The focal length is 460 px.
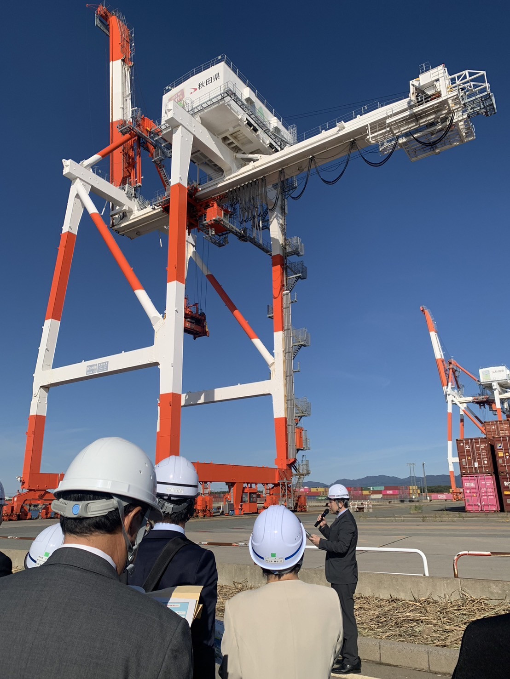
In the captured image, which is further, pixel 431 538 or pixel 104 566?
pixel 431 538

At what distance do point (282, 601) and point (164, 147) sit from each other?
2379cm

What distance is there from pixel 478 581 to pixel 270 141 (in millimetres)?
22019

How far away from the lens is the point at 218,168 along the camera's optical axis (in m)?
24.6

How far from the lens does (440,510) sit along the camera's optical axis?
27.9 meters

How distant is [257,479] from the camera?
76.0ft

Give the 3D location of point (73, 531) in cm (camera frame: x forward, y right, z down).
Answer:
(144, -57, 61)

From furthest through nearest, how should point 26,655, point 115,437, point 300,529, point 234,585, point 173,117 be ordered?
point 173,117
point 234,585
point 300,529
point 115,437
point 26,655

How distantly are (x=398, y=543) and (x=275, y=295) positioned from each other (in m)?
17.2

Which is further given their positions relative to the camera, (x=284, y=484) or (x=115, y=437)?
(x=284, y=484)

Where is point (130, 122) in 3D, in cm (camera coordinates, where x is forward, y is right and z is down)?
(2383, -649, -1131)

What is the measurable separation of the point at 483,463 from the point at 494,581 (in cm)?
1864

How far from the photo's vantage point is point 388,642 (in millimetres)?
4547

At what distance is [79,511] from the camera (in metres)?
1.47

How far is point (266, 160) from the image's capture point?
20891 millimetres

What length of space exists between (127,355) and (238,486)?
9.83 meters

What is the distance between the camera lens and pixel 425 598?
5.74 metres

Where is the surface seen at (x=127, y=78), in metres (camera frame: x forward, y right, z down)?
(26.17, -7.26, -14.92)

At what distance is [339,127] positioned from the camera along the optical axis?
61.2ft

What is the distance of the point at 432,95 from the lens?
1638 centimetres

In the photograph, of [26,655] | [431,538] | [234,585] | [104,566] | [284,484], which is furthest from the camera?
[284,484]

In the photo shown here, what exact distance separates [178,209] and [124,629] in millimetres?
19777

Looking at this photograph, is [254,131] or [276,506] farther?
[254,131]
